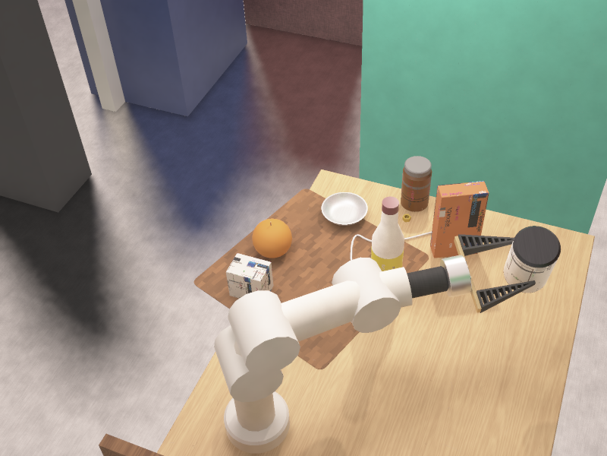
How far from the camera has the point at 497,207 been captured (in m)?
2.05

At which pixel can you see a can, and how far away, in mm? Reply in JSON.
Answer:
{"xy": [532, 257], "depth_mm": 1199}

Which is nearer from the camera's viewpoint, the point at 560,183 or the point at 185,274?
the point at 560,183

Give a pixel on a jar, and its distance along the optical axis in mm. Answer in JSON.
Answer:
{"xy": [416, 184], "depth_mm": 1592}

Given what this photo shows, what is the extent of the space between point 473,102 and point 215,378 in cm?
93.9

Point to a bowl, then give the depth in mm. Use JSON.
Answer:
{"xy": [344, 208], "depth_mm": 1664}

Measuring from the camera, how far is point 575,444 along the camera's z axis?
191.2cm

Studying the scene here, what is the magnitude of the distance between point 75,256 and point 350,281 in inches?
56.45

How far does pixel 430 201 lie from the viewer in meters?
1.68

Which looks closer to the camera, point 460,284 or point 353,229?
point 460,284

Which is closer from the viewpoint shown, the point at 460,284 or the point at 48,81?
the point at 460,284

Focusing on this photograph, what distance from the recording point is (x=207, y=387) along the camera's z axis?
1.37 m

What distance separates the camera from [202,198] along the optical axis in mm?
2584

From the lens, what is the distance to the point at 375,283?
3.987 feet

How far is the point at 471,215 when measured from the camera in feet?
4.86

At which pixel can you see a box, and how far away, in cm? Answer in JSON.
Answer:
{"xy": [457, 215], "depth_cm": 147.8}

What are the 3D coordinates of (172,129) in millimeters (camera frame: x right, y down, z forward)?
(-488, -367, 2851)

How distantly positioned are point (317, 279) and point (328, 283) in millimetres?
25

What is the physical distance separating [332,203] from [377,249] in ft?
0.95

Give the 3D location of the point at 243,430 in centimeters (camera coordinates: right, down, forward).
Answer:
(-10.0, 33.5, 126.6)

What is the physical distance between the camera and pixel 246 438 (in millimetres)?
1256
